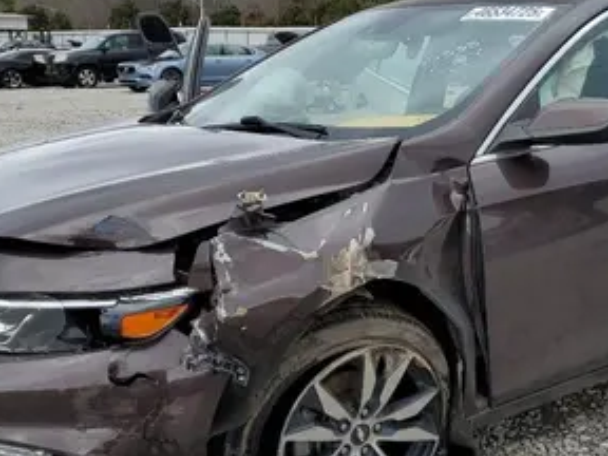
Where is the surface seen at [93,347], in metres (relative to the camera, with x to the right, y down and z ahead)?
(-0.51, 0.29, 2.46)

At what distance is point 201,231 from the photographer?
2.60 metres

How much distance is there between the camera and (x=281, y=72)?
3.94 meters

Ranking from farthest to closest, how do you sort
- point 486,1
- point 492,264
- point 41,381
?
point 486,1
point 492,264
point 41,381

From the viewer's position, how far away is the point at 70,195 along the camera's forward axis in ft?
8.88

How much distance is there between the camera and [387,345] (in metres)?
2.81

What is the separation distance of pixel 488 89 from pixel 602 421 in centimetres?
138

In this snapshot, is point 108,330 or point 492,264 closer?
point 108,330

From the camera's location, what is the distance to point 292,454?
279cm

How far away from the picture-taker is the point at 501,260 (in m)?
2.95

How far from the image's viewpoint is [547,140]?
2.92 meters

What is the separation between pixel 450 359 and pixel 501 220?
0.46 meters

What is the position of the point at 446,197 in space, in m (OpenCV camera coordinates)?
(0.42, -0.09, 2.88)

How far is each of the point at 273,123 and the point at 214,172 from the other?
67 cm

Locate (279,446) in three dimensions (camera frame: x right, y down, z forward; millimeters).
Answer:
(-67, 605, 2712)

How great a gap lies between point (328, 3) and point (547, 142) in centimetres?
6006

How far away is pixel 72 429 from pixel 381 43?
1992mm

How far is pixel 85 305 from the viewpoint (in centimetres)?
246

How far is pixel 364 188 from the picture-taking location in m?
2.80

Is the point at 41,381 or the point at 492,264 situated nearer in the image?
the point at 41,381

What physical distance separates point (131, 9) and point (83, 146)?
74005 millimetres

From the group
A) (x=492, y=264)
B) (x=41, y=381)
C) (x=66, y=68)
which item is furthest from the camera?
(x=66, y=68)
